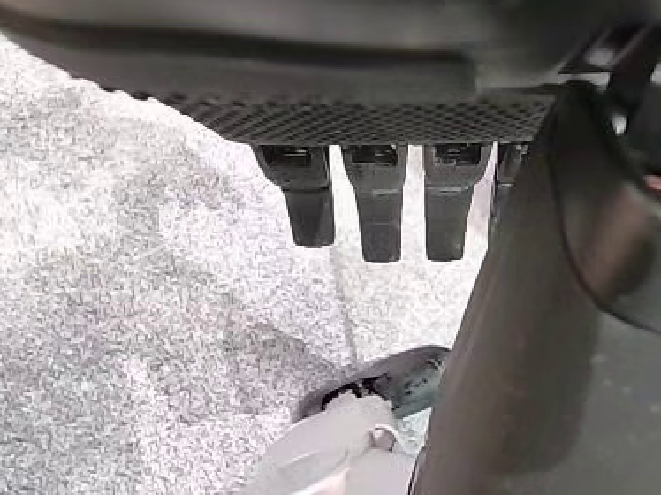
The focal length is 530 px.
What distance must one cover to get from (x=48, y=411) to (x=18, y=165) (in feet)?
0.910

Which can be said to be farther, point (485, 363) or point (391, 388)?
point (391, 388)

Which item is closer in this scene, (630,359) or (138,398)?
(630,359)

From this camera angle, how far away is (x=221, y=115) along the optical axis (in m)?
0.087

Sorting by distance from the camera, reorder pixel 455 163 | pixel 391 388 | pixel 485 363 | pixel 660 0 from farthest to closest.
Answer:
pixel 391 388
pixel 455 163
pixel 485 363
pixel 660 0

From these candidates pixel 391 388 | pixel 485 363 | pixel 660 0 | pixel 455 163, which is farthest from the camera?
pixel 391 388

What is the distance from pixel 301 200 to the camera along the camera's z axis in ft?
0.520

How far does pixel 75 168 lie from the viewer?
0.673m

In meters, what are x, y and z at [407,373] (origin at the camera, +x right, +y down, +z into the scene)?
(0.081, 0.135, 0.552)

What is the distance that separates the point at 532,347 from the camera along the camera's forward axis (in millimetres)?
57

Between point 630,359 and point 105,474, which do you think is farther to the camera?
point 105,474

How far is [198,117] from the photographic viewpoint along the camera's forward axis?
8.7cm

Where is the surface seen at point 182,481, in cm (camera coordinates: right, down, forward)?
(-15.2, 24.7, 57.4)

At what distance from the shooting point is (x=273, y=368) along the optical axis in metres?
0.598

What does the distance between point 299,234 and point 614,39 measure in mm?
134

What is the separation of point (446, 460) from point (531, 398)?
0.88 inches

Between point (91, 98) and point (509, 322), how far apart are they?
2.358 feet

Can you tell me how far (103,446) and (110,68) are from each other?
2.003 ft

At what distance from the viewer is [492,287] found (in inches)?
2.51

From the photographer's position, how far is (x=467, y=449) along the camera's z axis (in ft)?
0.228

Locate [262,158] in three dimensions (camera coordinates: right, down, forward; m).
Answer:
(-0.015, -0.020, 0.133)

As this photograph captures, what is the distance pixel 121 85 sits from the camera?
0.231 feet
